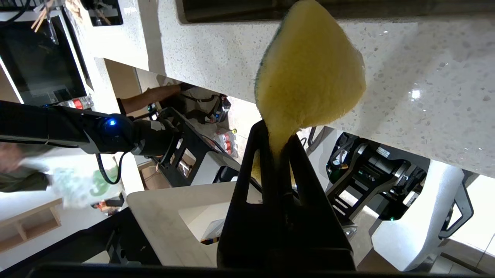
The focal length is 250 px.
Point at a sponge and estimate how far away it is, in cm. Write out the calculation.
Pixel: (309, 81)
Opposite edges: (256, 104), (348, 38)
Apparent span = sqrt((348 - 256)^2 + (104 - 38)^2) = 113 px
True span: about 5.2 cm
Depth = focal length * true span / apparent span = 250 * 5.2 / 113 = 11.5 cm
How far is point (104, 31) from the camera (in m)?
0.75
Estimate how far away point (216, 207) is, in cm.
36.8
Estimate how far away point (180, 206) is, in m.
0.32
